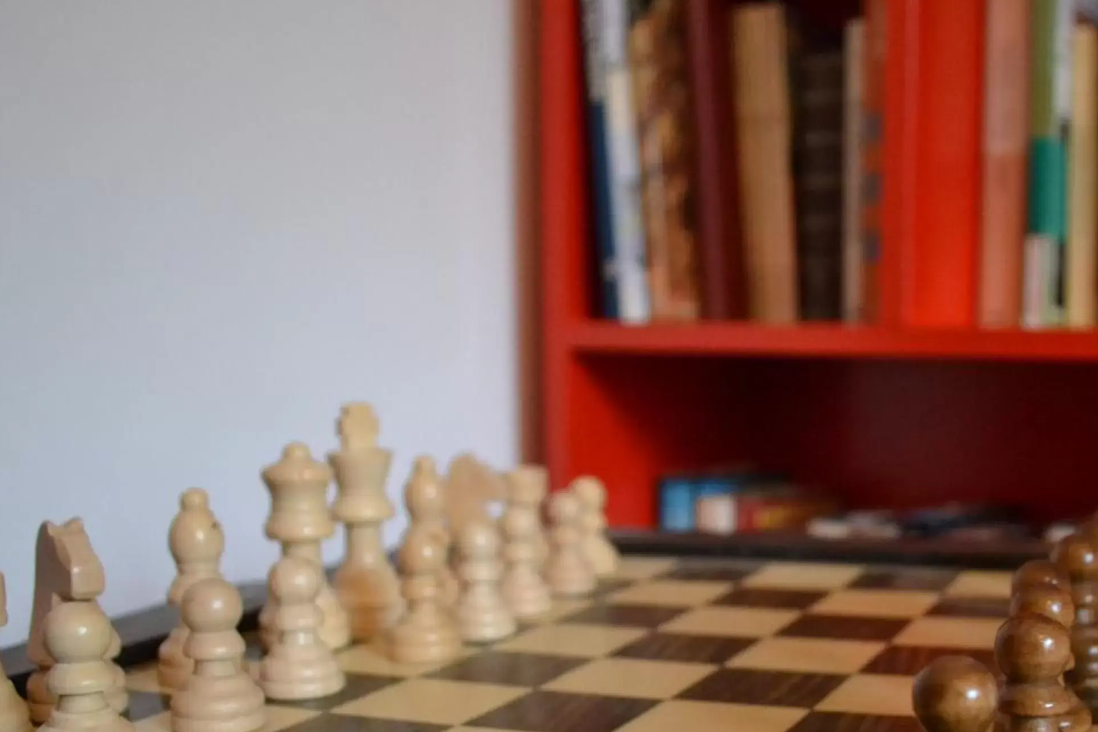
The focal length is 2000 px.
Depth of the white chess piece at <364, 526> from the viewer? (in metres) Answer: I'd say 0.727 metres.
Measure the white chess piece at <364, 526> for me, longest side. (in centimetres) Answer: close to 8.4 centimetres
